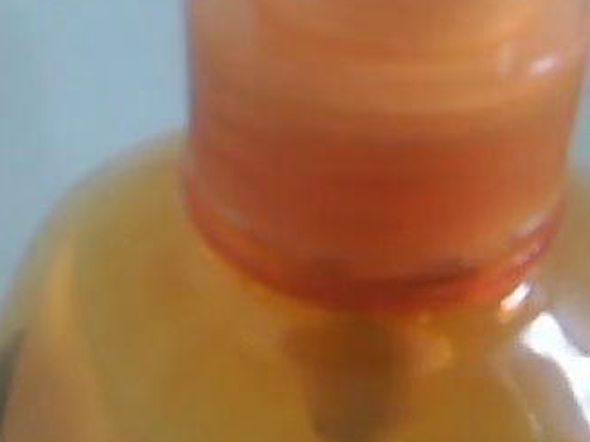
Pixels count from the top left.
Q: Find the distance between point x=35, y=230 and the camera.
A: 42.8 cm.
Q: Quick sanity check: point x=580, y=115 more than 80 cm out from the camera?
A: No.
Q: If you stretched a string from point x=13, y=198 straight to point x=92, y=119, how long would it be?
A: 5.6 cm.
